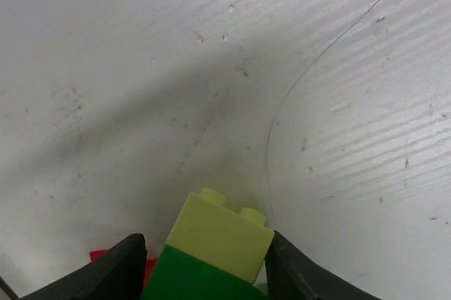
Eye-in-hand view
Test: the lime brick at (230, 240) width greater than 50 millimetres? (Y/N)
N

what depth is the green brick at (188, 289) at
Close to 124 millimetres.

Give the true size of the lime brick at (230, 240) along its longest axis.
It comes to about 32 millimetres.

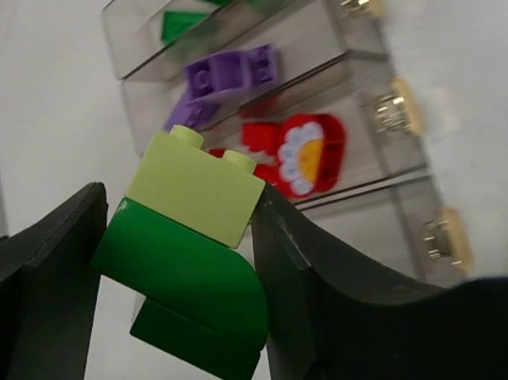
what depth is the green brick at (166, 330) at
Close to 111 millimetres.

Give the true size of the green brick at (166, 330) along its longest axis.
It comes to about 29 millimetres.

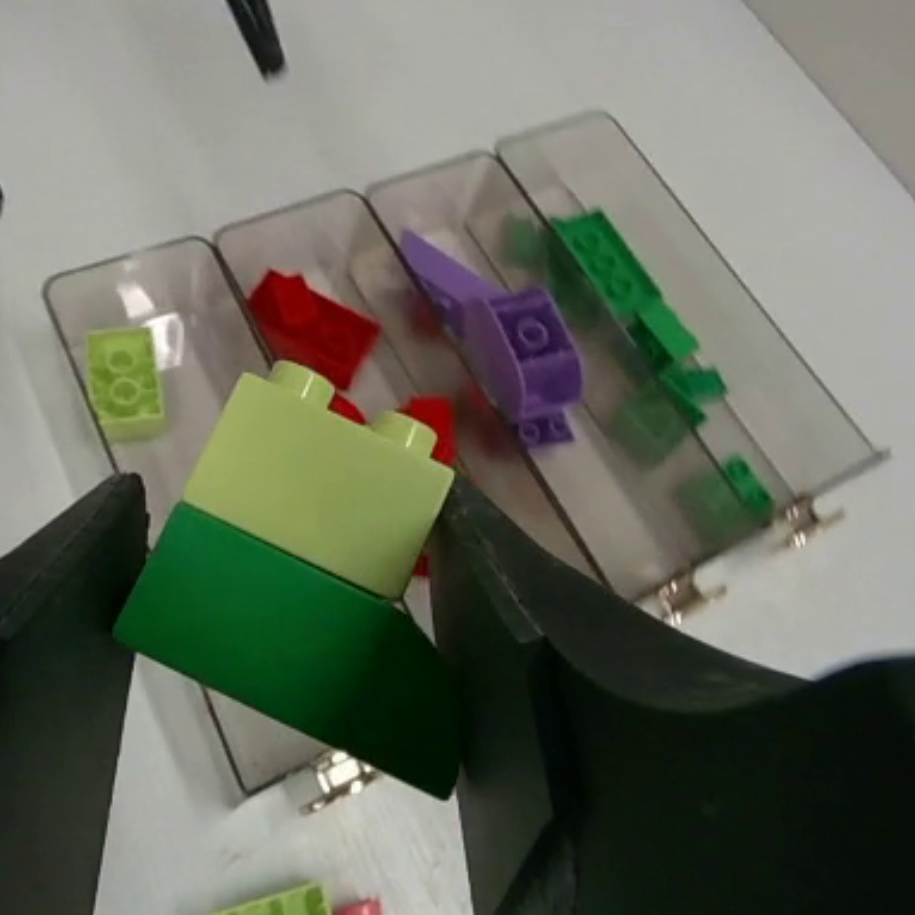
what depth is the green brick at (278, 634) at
Close to 121 millimetres.

